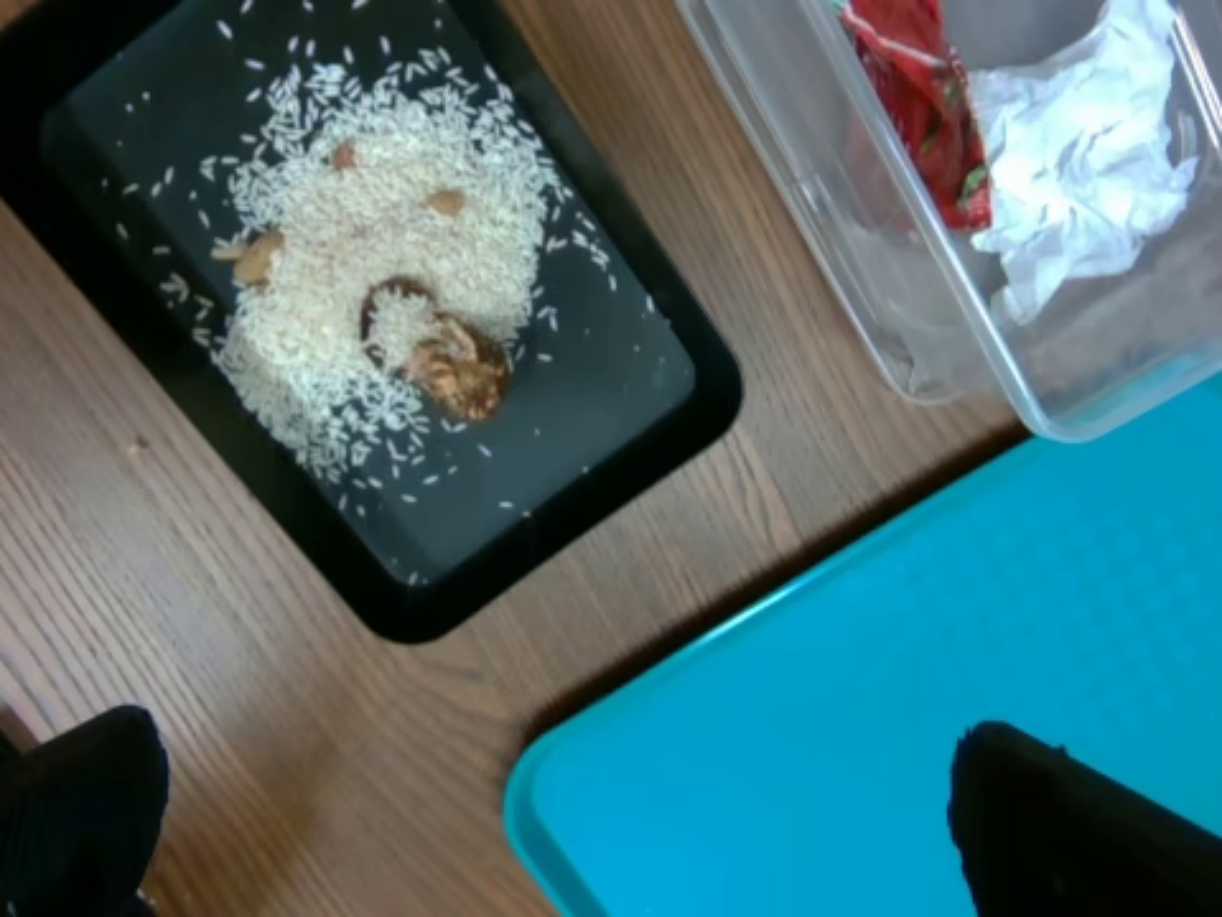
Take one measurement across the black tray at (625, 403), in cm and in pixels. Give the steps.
True size: about 19.8 cm
Edge pixels: (171, 393), (543, 79)
Apparent size = sqrt((543 - 171)^2 + (393 - 79)^2) = 487 px
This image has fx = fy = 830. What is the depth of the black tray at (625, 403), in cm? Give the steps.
Depth = focal length * true size / apparent size = 830 * 19.8 / 487 = 33.7 cm
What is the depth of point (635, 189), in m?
0.347
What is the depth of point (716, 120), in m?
0.343
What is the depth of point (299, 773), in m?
0.392
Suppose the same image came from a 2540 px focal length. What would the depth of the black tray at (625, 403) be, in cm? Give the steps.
Depth = focal length * true size / apparent size = 2540 * 19.8 / 487 = 103.3 cm
